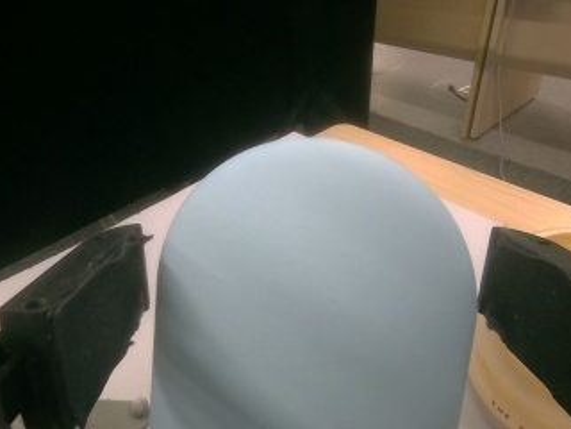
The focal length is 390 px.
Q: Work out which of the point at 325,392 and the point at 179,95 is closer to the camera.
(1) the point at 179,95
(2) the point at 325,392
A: (2)
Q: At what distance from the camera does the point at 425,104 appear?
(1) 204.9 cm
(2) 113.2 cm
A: (1)
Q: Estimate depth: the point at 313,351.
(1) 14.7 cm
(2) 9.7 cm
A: (2)
